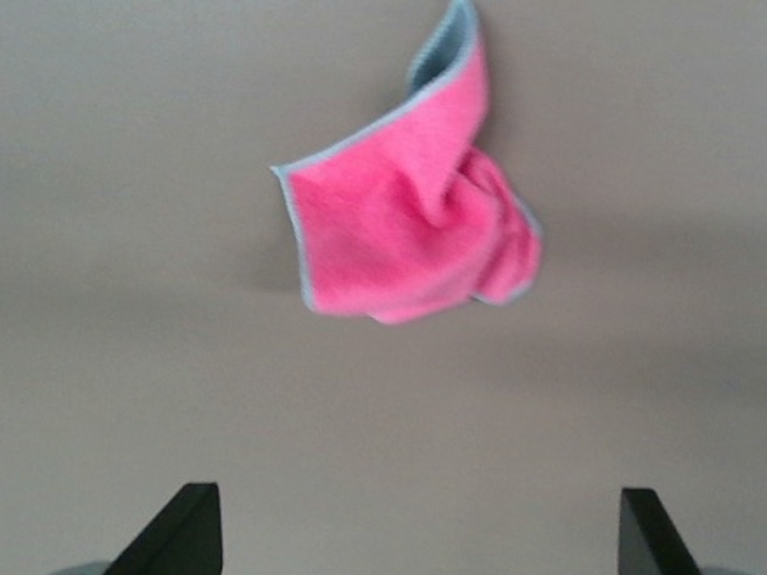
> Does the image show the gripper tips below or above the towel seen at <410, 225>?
In the image, the gripper tips are below the towel seen at <410, 225>.
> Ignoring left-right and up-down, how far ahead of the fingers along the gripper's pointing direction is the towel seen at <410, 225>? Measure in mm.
The towel seen at <410, 225> is 251 mm ahead.
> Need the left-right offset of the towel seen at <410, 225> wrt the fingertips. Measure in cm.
2.4 cm left, approximately.
